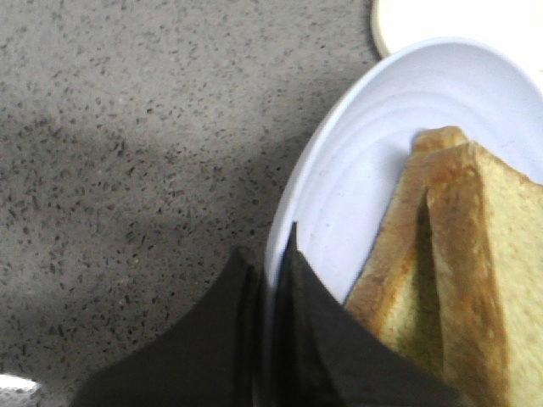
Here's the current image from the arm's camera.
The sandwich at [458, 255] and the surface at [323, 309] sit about 3.6 inches from each other.
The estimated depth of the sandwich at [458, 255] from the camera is 6.2 inches.
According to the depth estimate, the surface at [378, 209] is 7.5 inches from the camera.
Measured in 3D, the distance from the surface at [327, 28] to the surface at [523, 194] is 4.8 inches.
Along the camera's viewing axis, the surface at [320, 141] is 5.1 inches out.
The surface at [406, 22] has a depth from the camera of 9.5 inches.
